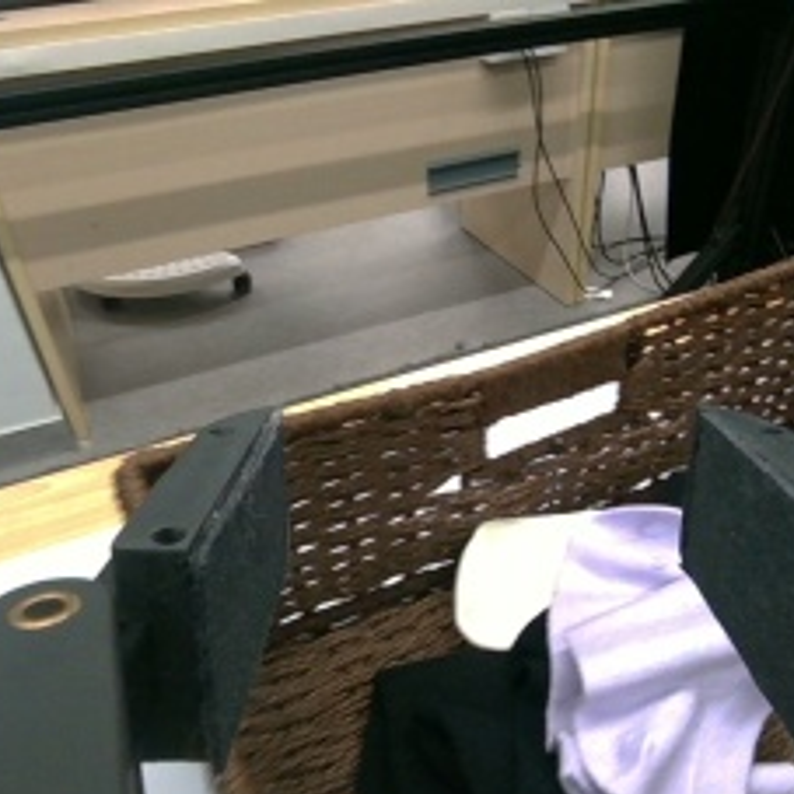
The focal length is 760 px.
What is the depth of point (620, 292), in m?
1.861
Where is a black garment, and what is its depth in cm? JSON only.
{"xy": [456, 774], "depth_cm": 28.0}
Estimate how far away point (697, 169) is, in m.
1.573
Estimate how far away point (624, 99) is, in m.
1.605
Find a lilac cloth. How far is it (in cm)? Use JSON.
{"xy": [659, 708], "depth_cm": 26.1}
